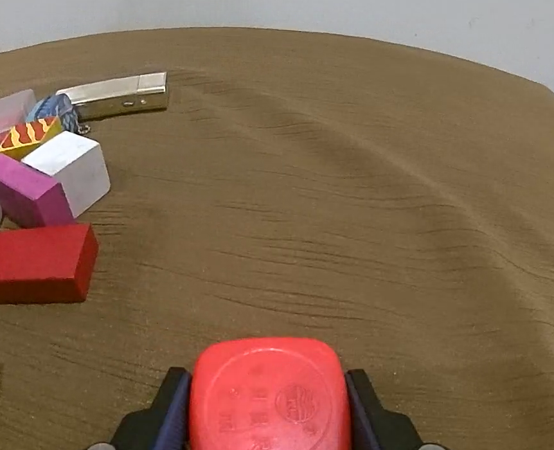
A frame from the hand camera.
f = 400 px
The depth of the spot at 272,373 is 0.10 m.
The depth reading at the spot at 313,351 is 0.11 m.
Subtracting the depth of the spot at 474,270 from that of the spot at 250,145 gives 0.07 m.
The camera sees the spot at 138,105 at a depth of 0.26 m.
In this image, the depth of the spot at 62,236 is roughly 0.15 m.
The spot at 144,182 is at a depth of 0.21 m.
